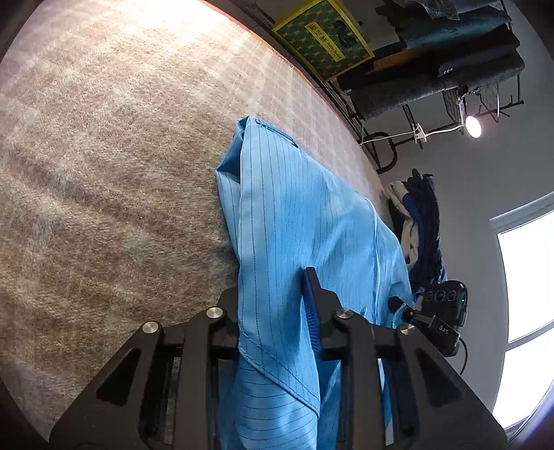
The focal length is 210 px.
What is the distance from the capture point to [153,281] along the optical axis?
9.3cm

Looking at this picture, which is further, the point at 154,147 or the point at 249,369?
the point at 154,147

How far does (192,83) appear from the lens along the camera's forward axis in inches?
5.78

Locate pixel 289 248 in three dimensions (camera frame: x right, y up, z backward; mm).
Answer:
(7, -17, -125)

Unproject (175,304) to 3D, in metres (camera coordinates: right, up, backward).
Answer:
(-0.054, -0.045, -0.097)

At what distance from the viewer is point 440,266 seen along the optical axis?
0.380 metres

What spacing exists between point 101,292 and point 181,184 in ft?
0.262

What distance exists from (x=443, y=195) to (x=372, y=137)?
650 millimetres

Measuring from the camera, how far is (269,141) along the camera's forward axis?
0.146 meters

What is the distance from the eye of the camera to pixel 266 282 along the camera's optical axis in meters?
0.105

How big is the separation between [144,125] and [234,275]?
0.116 m

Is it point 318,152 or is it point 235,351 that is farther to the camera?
point 318,152

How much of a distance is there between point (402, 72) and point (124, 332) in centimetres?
103.6

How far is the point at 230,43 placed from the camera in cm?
20.8

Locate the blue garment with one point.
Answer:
[294, 221]

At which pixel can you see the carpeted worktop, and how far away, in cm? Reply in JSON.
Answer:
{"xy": [104, 173], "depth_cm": 8.6}

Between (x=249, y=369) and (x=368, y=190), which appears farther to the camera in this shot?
(x=368, y=190)

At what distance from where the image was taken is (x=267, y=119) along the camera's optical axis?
21.0 centimetres

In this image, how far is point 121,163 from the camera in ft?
0.311
